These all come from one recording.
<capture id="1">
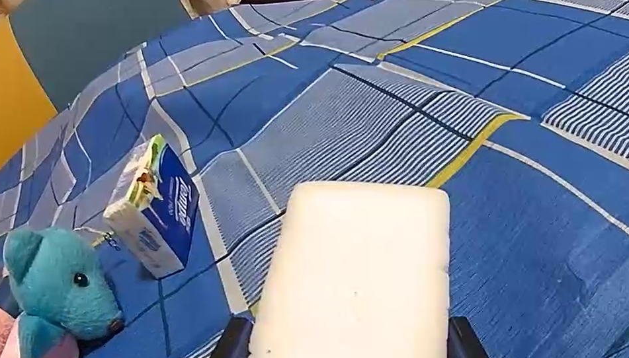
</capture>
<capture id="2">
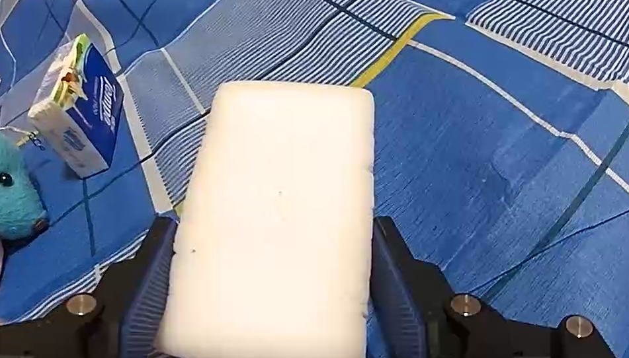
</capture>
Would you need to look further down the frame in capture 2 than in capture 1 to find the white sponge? No
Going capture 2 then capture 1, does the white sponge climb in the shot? No
